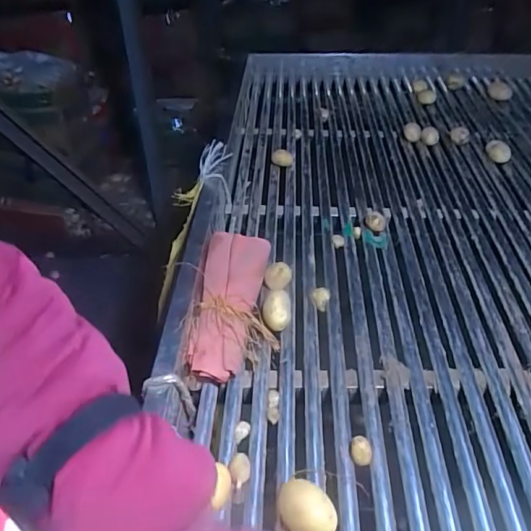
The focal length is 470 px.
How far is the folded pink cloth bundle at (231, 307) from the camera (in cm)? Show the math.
Edges: (241, 234), (207, 378)
True span ≈ 19.5 cm
Span in the image = sqrt((241 - 207)^2 + (378 - 234)^2) = 148 px
Depth = focal length * true span / span in the image = 470 * 19.5 / 148 = 61.9 cm
